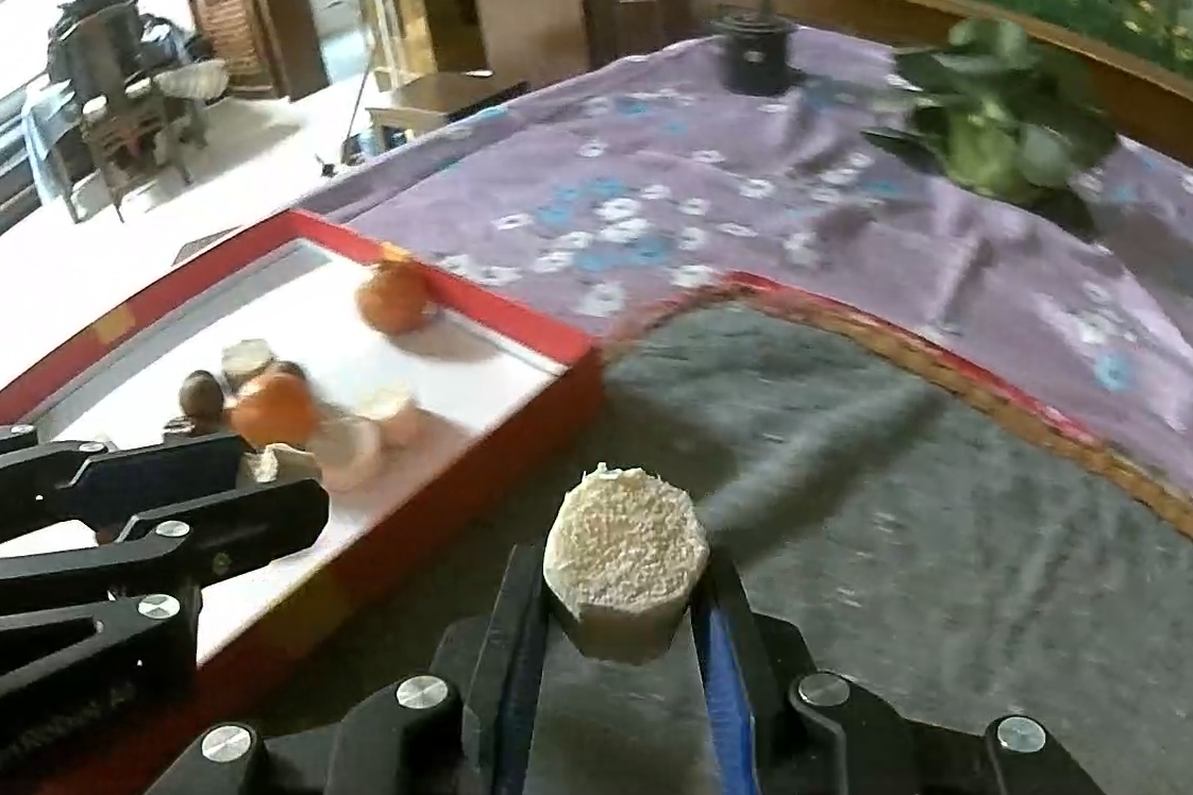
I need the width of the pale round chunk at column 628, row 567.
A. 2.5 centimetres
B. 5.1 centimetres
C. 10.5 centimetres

A

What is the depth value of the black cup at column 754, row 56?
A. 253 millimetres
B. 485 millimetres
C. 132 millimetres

B

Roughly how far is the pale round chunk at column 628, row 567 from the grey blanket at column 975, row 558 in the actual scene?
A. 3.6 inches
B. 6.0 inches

B

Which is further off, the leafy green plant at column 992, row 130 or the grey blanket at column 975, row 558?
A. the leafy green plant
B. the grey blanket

A

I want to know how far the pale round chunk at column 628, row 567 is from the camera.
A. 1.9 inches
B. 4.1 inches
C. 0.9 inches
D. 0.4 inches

B

